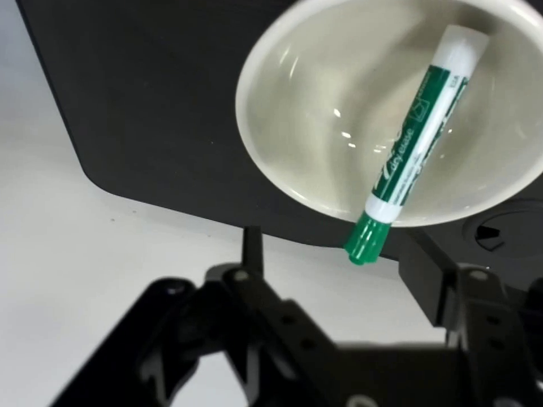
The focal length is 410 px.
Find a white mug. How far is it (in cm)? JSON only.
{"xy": [308, 124], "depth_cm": 21.2}
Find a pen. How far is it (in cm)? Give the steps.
Position in the image: (413, 139)
Endpoints: (398, 138), (428, 154)
Size in the image = √((428 - 398)² + (154 - 138)²) = 34 px
Physical size ≈ 1.5 cm
Distance = focal length · physical size / size in the image = 410 · 1.5 / 34 = 18.1 cm
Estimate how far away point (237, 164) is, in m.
0.304
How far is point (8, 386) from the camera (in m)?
0.436
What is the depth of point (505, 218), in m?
0.279
